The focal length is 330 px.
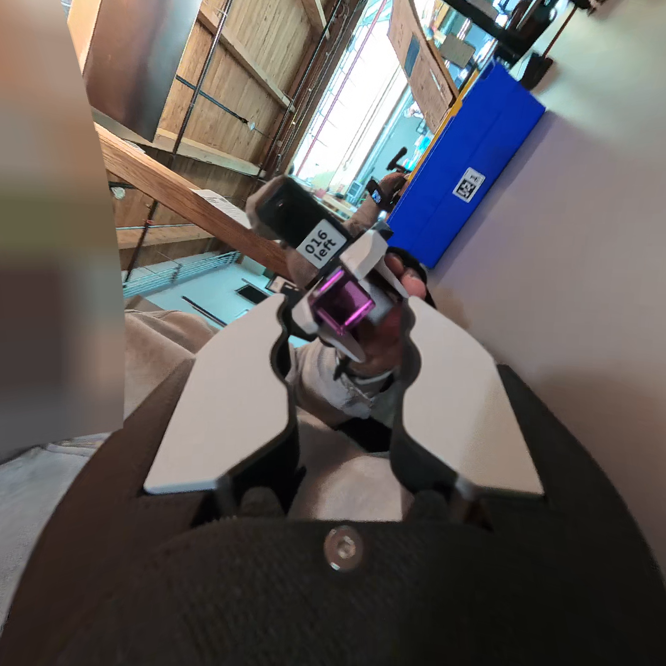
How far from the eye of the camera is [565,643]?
4.3cm

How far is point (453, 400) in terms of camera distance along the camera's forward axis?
8.2 cm

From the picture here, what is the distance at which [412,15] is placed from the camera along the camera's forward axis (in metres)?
1.022

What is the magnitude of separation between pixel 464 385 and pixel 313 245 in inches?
9.48

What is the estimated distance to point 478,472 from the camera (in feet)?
0.218

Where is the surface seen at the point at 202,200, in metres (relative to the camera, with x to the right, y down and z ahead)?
(-0.780, -0.802, 2.002)

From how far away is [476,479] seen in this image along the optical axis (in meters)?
0.065

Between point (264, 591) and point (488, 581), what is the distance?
3.1 cm

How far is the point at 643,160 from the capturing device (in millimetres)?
191

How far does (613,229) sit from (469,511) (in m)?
0.204

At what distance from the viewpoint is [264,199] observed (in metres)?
0.275

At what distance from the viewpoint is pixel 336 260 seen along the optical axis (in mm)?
263

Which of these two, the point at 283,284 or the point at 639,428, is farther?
the point at 283,284

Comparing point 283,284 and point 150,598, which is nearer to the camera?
point 150,598

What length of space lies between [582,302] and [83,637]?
22.2 cm

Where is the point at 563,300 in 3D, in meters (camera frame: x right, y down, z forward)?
(0.138, -0.020, 0.193)

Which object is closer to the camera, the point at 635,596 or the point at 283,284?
the point at 635,596
